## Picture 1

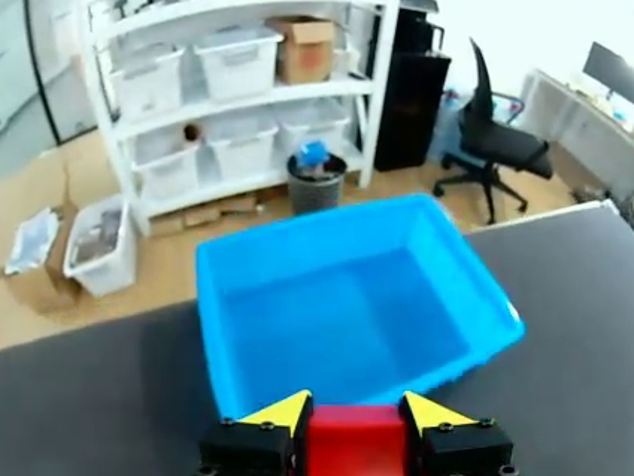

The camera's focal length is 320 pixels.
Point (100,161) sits 191.5 cm from the camera.
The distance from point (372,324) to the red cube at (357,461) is 20.3 cm.
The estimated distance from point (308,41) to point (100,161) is 183.7 cm.
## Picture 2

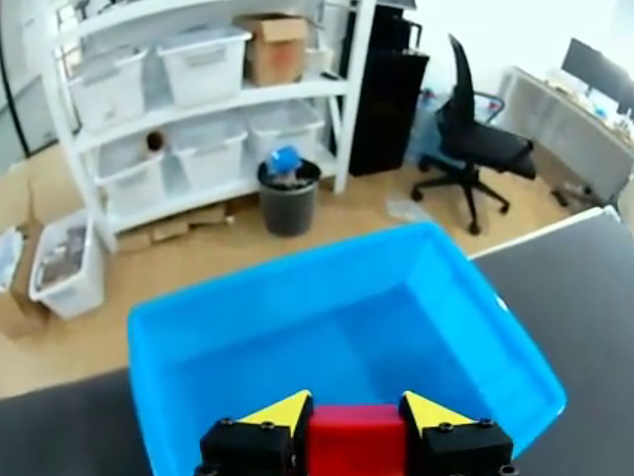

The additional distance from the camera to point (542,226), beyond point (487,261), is 121.9 cm.
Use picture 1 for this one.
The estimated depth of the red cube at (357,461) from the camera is 8.2 cm.
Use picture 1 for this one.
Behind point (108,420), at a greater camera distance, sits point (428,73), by 112.0 cm.
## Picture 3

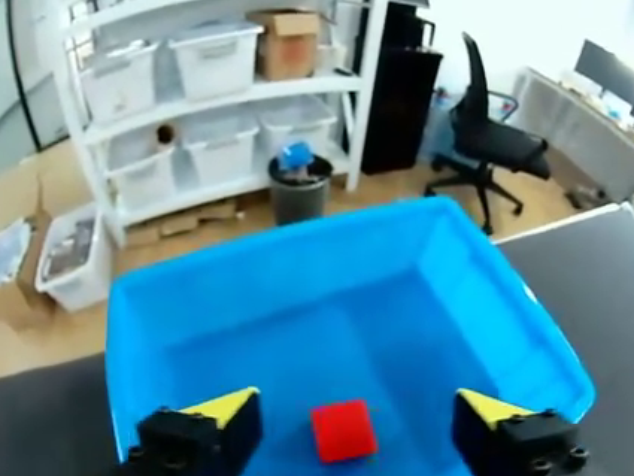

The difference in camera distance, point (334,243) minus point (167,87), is -79.6 cm.
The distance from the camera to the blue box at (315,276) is 20.6 cm.
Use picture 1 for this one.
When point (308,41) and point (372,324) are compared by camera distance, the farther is point (308,41).
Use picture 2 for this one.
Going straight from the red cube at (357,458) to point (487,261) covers 28.8 cm.
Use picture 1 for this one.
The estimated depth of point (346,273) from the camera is 31.9 cm.
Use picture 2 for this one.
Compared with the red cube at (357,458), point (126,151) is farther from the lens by 101.1 cm.
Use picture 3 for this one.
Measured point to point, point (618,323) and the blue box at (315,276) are 33.1 cm apart.
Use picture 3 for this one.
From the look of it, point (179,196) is 121.1 cm from the camera.
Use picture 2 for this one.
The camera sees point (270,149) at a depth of 123.4 cm.
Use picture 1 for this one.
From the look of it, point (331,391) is 23.7 cm from the camera.
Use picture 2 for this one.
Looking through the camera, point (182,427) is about 15.9 cm away.
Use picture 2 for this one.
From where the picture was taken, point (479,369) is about 19.9 cm away.
